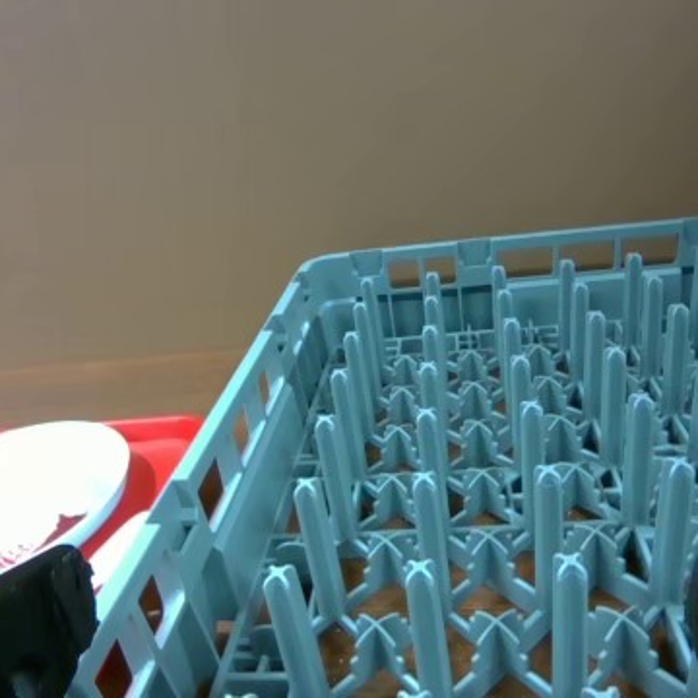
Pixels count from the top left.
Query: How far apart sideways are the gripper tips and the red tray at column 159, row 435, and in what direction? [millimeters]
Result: Left by 186 mm.
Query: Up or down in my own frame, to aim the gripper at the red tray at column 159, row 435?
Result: Down.
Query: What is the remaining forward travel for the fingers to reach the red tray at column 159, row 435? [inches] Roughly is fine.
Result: Around 14 in.
